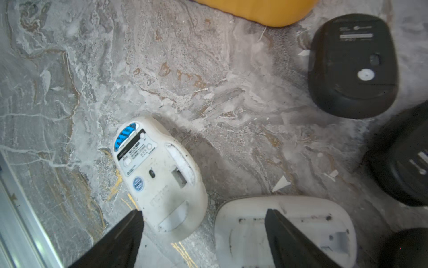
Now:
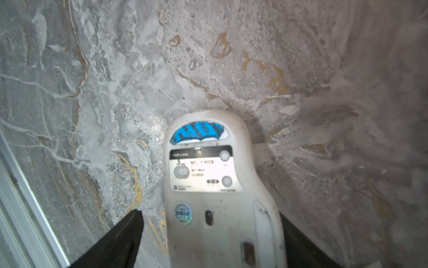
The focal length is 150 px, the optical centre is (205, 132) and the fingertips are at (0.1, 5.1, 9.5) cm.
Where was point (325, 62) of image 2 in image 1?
[221, 68]
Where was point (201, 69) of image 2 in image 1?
[154, 83]
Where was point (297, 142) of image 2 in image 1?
[217, 113]
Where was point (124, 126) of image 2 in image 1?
[106, 129]
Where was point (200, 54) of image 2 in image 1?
[153, 76]
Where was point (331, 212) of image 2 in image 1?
[247, 151]
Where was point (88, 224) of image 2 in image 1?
[78, 215]
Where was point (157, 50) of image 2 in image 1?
[126, 78]
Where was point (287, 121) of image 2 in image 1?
[208, 102]
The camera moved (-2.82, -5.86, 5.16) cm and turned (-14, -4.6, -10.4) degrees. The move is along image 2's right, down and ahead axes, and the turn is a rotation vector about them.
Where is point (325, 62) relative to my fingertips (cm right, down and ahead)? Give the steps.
Same point in image 1: (221, 68)
Lens distortion: small
Corrected for the turn = (221, 68) rotated by (14, 4.6, 10.4) degrees = (254, 23)
Parallax in x = 254 − 325 = -71 px
Pixels from centre = 254 − 205 = 49 px
Depth = (focal length × move right − pixels from centre × move ahead) ÷ parallax = (150 × (-2.82) − 49 × 5.16) ÷ (-71) = (-423 − 252.84) ÷ (-71) = -675.84 ÷ (-71) = 9.5 cm
Right of the camera ≈ 7.7 cm
Down from the camera ≈ -4.1 cm
Offset = (right, down, depth) − fingertips = (7.7, -4.1, 9.5) − (0.1, 5.1, 9.5) = (7.6, -9.2, 0.0) cm
Would closing now pinch that exact spot? no
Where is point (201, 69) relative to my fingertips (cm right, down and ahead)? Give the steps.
Same point in image 1: (154, 83)
Lens distortion: small, but non-square pixels can throw off triangulation
Depth ≈ 10.4 cm
Right of the camera ≈ -0.3 cm
Down from the camera ≈ -4.1 cm
Offset = (right, down, depth) − fingertips = (-0.3, -4.1, 10.4) − (0.1, 5.1, 9.5) = (-0.4, -9.2, 0.9) cm
Would closing now pinch that exact spot? no
